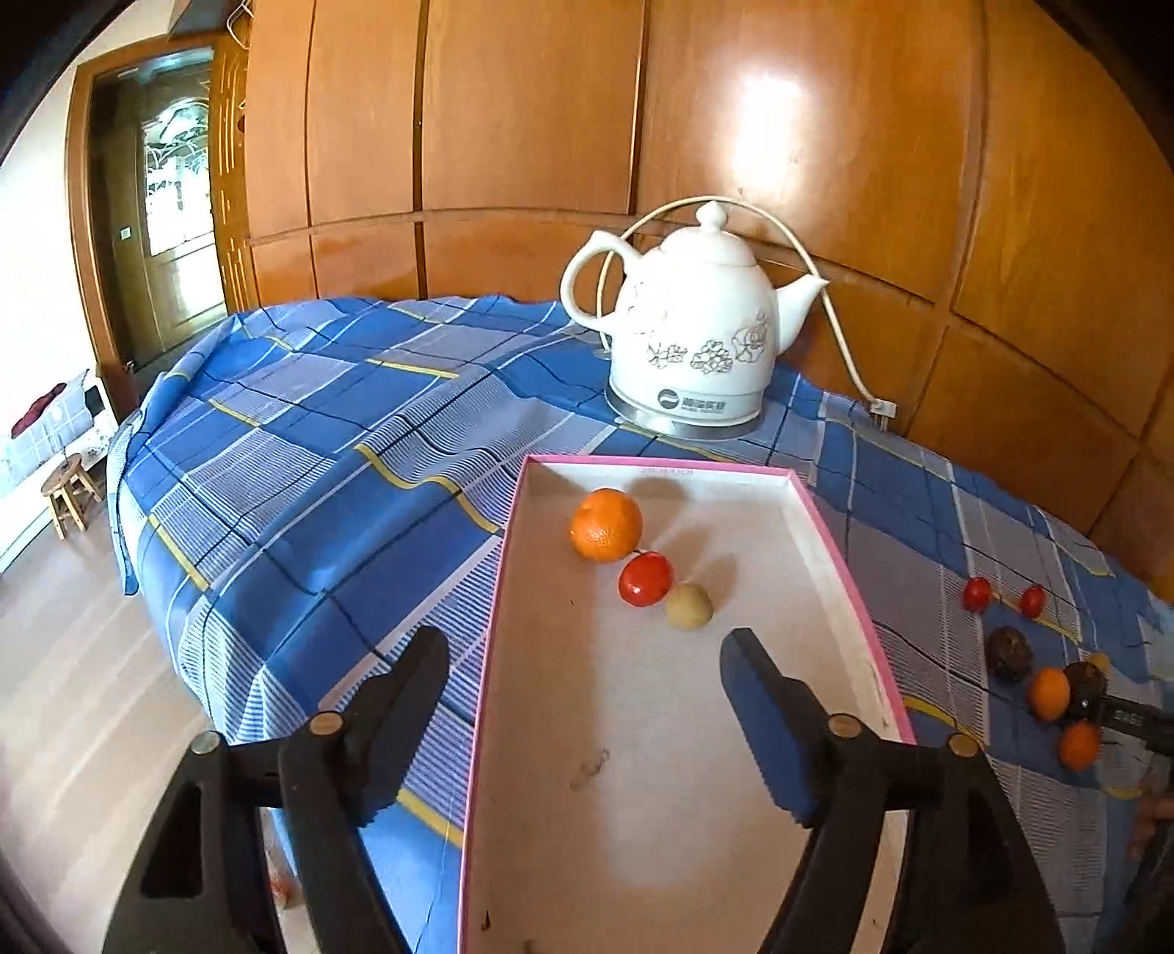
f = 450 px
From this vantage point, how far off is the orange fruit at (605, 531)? 0.241 m
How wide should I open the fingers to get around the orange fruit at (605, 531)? 0.038 m
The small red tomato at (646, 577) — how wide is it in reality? 0.026 m
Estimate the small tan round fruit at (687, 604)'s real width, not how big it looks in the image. 0.023 m
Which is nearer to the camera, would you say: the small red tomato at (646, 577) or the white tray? the white tray
